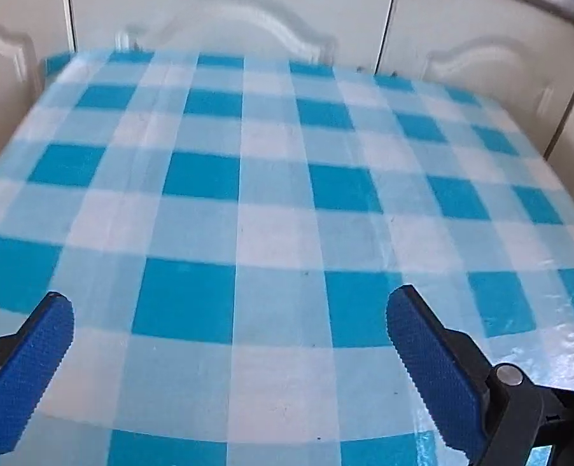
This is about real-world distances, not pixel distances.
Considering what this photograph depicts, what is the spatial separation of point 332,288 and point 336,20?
1.161 ft

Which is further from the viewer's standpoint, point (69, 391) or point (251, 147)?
point (251, 147)

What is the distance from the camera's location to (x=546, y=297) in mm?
269

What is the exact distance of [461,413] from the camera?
76 mm

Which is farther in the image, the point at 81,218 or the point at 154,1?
the point at 154,1

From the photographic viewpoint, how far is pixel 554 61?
48.9 centimetres

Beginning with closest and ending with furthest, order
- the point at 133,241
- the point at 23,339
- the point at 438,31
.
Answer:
the point at 23,339 < the point at 133,241 < the point at 438,31

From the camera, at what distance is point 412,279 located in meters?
0.261

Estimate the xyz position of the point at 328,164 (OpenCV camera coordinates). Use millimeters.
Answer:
(36, -57, 330)

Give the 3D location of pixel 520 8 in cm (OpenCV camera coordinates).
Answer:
(35.7, -30.3, 42.3)

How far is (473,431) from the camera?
0.228ft

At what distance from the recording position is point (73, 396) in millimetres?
166

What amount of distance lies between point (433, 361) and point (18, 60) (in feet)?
1.890

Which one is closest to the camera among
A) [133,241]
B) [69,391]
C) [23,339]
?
[23,339]

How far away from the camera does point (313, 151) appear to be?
1.112ft

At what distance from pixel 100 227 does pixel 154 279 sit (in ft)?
0.189

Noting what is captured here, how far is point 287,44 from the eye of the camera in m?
0.452

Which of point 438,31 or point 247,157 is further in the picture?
point 438,31

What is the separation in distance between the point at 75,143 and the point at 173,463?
0.264m

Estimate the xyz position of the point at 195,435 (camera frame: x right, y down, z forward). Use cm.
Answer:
(-4.1, 10.1, 17.0)

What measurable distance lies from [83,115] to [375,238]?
0.930 feet

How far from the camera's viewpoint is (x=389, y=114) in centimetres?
41.2

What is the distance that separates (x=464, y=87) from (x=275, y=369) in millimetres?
507
